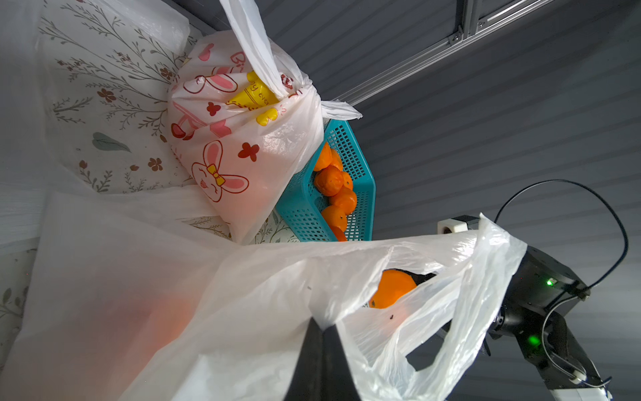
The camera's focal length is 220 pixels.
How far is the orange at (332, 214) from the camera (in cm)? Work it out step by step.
Actual size ~ 6.9 cm
Edge pixels: (325, 207), (346, 228)
Apparent size = sqrt((346 - 325)**2 + (228 - 207)**2) = 30 px
Depth = focal length * actual size / apparent size = 220 * 6.9 / 30 = 50.6 cm
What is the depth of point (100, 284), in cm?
20.8
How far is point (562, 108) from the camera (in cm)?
55.0
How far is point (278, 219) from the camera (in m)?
0.449
